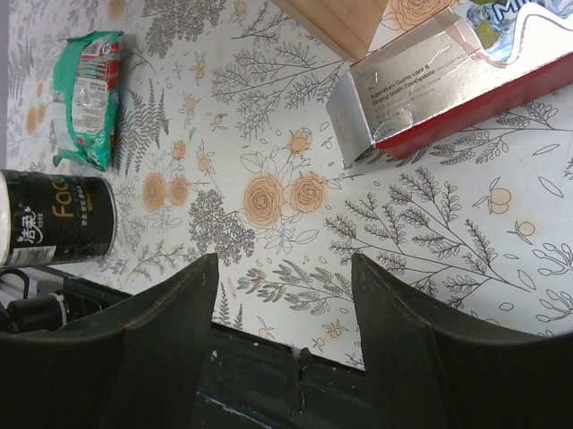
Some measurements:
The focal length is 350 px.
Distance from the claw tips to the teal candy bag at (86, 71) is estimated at 36.0 centimetres.
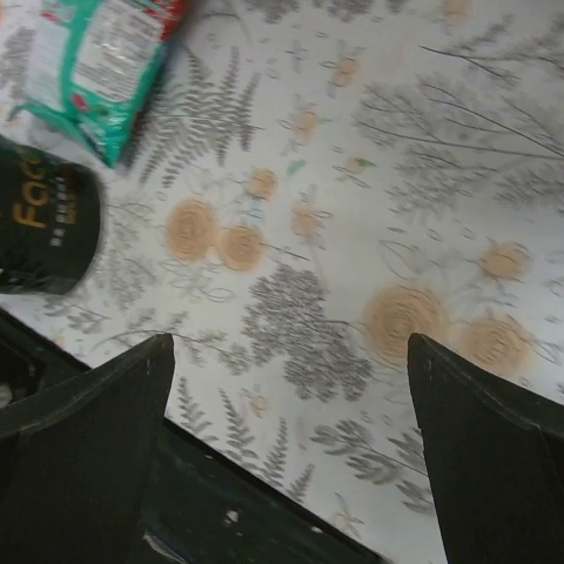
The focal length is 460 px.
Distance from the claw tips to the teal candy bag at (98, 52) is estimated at 26.0 centimetres.
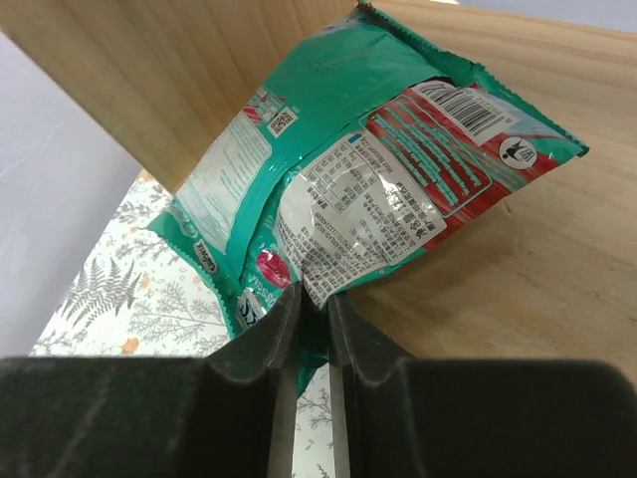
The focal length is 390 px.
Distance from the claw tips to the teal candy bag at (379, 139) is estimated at 6.1 centimetres.
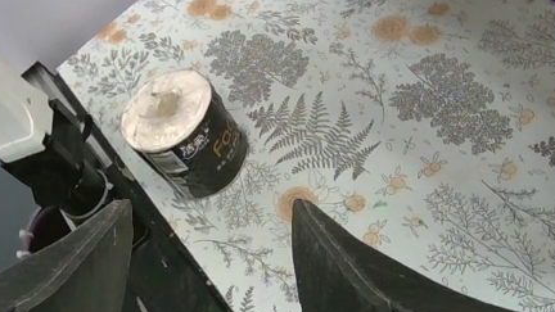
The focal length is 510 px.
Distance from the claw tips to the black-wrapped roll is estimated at 33.6 centimetres.
